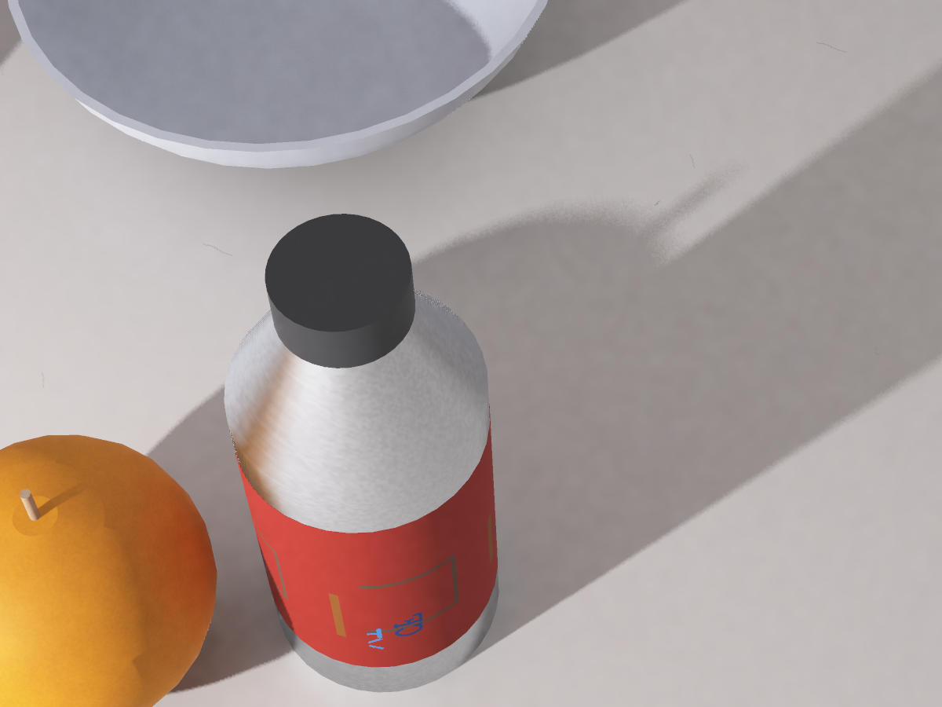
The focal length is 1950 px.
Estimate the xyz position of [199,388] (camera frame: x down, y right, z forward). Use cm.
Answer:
(1.0, -7.7, 55.1)

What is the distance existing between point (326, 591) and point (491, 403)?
10.7 centimetres

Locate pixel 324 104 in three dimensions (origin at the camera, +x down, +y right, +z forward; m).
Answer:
(-0.077, -0.045, 0.604)

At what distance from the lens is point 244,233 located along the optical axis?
1.909 ft

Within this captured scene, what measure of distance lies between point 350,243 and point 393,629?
0.364 feet

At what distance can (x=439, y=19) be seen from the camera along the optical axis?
622 millimetres

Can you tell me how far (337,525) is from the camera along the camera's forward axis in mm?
426

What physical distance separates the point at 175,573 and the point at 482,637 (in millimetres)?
87

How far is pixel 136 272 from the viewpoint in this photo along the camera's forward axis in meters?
0.575

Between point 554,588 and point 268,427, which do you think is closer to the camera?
point 268,427

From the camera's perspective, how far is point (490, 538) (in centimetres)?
47.4

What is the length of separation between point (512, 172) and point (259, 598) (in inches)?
6.21

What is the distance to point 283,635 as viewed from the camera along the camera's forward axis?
0.507 m

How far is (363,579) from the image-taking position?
17.56 inches

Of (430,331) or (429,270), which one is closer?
(430,331)

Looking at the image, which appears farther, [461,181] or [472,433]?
[461,181]

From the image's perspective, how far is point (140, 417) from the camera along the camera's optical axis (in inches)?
21.52

